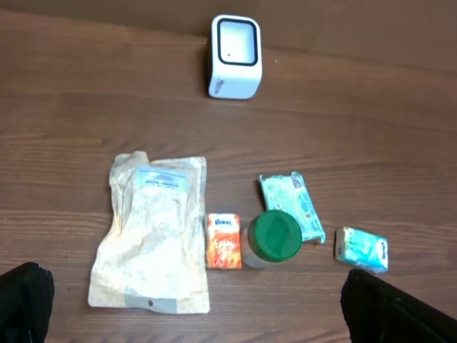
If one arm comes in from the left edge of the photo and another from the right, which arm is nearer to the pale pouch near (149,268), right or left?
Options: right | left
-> left
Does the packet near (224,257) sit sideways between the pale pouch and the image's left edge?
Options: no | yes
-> no
